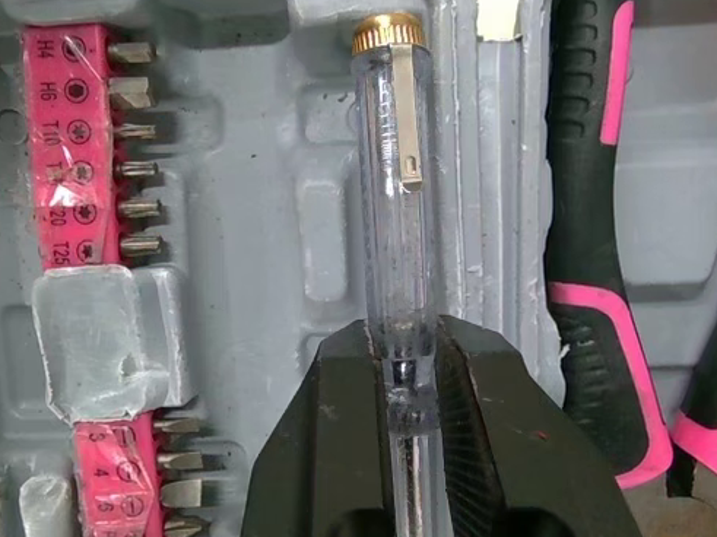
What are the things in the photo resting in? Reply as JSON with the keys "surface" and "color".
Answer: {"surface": "molded plastic tool case", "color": "gray"}
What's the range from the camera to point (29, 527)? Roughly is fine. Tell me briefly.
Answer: Roughly 12 centimetres from the viewpoint.
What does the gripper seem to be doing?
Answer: Holding a clear, pen-like tool
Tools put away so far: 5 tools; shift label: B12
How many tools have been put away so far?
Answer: 5 tools
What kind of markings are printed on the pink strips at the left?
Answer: Black letters, numbers and round symbols
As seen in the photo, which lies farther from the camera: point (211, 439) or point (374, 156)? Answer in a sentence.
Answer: Point (211, 439) is farther.
